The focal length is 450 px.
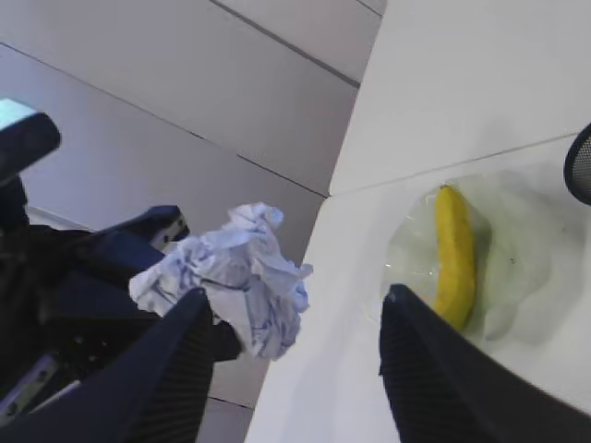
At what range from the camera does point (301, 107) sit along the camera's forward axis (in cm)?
156.9

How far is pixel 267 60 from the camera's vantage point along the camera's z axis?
1512 millimetres

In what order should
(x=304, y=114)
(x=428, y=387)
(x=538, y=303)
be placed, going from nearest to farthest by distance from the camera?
(x=428, y=387)
(x=538, y=303)
(x=304, y=114)

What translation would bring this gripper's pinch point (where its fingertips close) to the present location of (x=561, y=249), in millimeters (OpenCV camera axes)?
(264, 20, 333)

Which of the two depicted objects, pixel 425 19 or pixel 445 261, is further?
pixel 425 19

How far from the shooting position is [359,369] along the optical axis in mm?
662

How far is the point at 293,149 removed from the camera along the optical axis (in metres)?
1.580

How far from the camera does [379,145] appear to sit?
883 millimetres

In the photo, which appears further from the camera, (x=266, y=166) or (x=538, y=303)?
(x=266, y=166)

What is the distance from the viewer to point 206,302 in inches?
4.25

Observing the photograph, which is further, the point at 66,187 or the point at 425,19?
the point at 66,187

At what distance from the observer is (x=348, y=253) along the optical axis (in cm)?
82.4

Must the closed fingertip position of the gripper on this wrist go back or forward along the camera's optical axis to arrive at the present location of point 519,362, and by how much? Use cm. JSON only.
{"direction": "forward", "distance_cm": 32.5}

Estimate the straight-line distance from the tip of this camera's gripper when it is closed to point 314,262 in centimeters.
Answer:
81.9

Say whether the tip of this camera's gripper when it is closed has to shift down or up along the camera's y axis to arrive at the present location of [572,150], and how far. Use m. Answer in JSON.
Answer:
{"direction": "up", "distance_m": 0.068}

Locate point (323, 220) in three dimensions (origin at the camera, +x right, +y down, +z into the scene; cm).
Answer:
(5.7, 3.5, 98.0)

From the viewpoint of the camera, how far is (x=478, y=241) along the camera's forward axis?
0.534m

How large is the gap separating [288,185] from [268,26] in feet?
1.736

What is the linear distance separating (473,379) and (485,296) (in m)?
0.456

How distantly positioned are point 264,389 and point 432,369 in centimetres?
89.7

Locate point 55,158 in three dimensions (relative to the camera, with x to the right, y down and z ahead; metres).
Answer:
(-0.714, -0.135, 1.350)

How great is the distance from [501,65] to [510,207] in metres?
0.256

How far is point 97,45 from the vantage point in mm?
1360

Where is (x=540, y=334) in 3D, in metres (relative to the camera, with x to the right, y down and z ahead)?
(0.233, 0.125, 0.438)

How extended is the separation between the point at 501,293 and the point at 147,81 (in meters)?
1.255

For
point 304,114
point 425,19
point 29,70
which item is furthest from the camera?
point 304,114

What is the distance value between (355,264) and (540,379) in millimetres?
394
